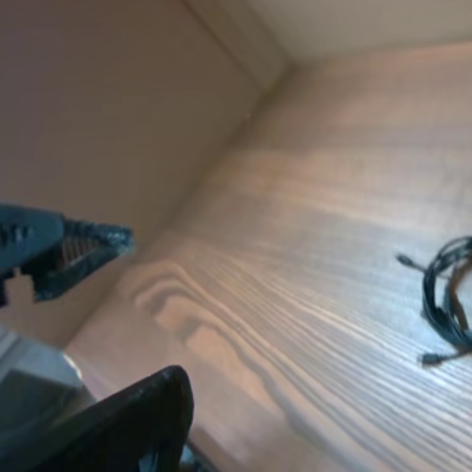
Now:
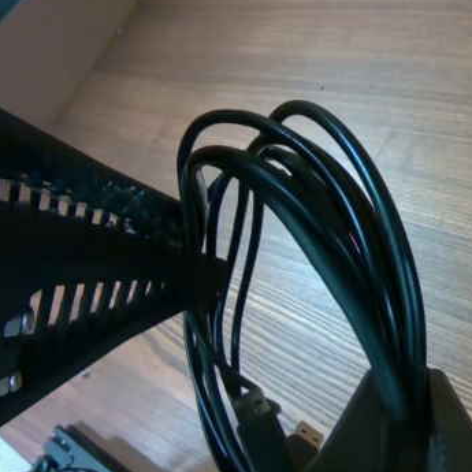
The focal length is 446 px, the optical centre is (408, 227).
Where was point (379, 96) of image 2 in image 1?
[440, 148]
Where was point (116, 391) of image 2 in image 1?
[204, 390]
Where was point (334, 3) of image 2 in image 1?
[410, 83]
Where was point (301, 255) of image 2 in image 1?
[365, 276]
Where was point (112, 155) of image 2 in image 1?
[229, 206]
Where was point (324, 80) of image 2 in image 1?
[397, 139]
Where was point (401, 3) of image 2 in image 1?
[464, 77]
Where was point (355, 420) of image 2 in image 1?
on the gripper
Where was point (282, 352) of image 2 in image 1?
[340, 357]
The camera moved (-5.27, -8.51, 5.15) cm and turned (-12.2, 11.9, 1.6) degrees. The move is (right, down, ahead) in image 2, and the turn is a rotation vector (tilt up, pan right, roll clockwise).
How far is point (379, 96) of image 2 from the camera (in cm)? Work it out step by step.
Match in image 1: (440, 148)
Lens distortion: small
Without the rotation = (440, 148) rotated by (12.2, -11.9, -1.6) degrees = (342, 44)
Parallax in y = 44 - 96 = -52 px
Pixels from centre = 44 - 227 = -183 px
Depth = (focal length * move down - pixels from centre * move ahead) / parallax = (446 * (-8.51) - (-183) * 5.15) / (-52) = (-3795.46 - (-942.45)) / (-52) = -2853.01 / (-52) = 54.9 cm
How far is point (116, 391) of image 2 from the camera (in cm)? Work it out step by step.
Match in image 1: (204, 390)
Lens distortion: small
Without the rotation = (204, 390) rotated by (12.2, -11.9, -1.6) degrees = (99, 309)
Parallax in y = 309 - 391 = -82 px
Pixels from centre = 309 - 227 = 82 px
Depth = (focal length * move down - pixels from centre * move ahead) / parallax = (446 * (-8.51) - 82 * 5.15) / (-82) = (-3795.46 - 422.3) / (-82) = -4217.76 / (-82) = 51.4 cm
